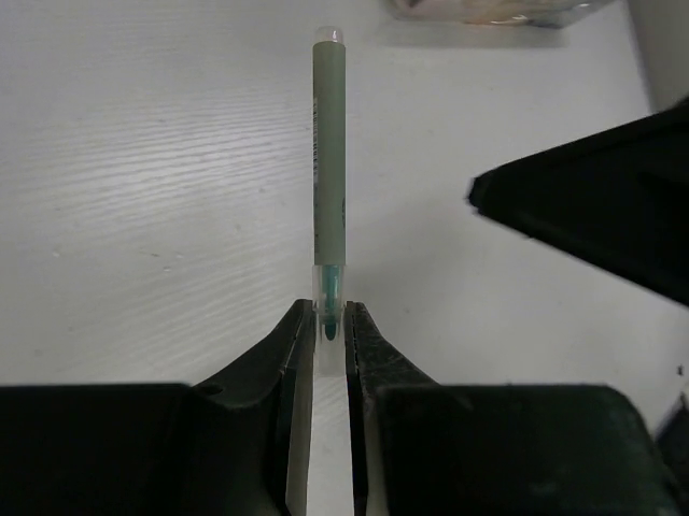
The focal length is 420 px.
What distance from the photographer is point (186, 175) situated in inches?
8.37

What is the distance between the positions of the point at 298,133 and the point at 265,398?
20.9 cm

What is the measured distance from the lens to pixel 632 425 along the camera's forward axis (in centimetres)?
3.2

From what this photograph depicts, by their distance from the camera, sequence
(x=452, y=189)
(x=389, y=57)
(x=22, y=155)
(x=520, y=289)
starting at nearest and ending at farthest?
(x=22, y=155) → (x=389, y=57) → (x=452, y=189) → (x=520, y=289)

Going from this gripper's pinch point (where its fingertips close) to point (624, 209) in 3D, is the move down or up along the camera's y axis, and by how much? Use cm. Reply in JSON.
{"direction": "up", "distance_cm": 2.9}

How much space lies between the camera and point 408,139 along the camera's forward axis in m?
0.294

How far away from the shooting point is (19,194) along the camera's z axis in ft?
0.576

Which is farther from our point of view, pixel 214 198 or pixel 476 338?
pixel 476 338

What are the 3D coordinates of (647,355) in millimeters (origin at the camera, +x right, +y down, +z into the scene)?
(321, 98, 445)

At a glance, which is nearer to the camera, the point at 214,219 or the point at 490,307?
the point at 214,219

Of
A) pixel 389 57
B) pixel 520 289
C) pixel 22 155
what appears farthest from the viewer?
pixel 520 289

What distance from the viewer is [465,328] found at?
0.306m

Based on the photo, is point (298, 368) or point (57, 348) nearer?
point (298, 368)

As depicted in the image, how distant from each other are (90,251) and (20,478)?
0.183 m

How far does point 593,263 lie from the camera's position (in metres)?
0.100

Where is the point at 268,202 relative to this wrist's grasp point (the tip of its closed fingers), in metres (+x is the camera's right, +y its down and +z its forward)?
(-0.038, -0.050, 0.085)

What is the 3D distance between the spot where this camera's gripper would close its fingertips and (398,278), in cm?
13.4

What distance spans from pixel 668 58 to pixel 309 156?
53.6 centimetres

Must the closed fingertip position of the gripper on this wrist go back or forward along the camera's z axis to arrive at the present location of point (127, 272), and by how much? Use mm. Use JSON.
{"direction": "forward", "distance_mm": 45}

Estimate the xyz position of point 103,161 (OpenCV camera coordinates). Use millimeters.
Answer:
(-113, -47, 193)

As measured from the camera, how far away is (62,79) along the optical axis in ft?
0.616

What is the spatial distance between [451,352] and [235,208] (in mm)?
177

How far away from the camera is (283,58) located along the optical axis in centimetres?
24.8

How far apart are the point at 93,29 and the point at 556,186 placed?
0.215 metres

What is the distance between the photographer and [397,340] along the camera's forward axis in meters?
0.273

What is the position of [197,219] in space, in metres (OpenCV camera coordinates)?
(-0.076, -0.022, 0.214)

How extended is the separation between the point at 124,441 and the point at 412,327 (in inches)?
10.15
